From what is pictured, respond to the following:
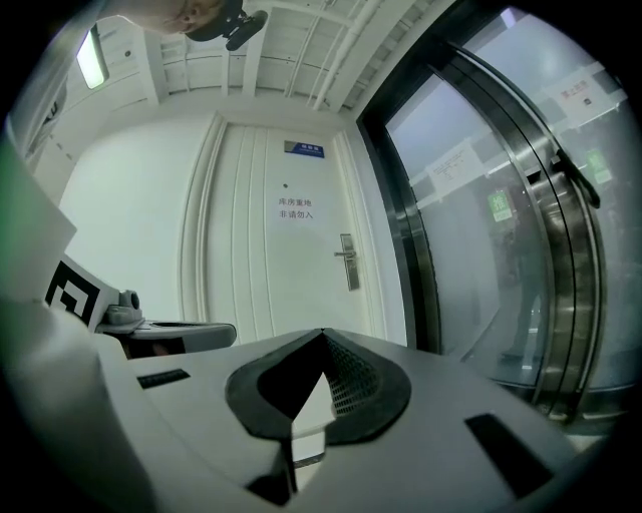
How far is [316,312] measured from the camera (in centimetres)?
73.6

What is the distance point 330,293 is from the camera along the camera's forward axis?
0.783m

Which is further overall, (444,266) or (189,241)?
(444,266)

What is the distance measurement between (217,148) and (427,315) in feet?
5.462

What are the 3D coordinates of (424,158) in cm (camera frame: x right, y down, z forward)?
(65.8, -62.9, 76.6)

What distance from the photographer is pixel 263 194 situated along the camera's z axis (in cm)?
75.5

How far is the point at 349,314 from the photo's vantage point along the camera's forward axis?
79.4cm

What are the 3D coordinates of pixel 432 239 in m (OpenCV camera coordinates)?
(0.680, -0.100, 0.812)

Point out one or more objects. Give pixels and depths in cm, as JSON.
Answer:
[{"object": "door lock", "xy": [346, 262], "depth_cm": 85.1}]

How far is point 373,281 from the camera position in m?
0.836

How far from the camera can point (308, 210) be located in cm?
83.2

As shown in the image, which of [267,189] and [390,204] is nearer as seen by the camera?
[267,189]

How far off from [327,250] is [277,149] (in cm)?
73.2

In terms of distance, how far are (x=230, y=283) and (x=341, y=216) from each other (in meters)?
0.705

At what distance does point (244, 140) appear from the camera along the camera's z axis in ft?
2.522

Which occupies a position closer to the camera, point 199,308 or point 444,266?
point 199,308

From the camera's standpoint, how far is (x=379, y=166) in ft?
3.383

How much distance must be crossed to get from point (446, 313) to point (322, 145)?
55.13 inches
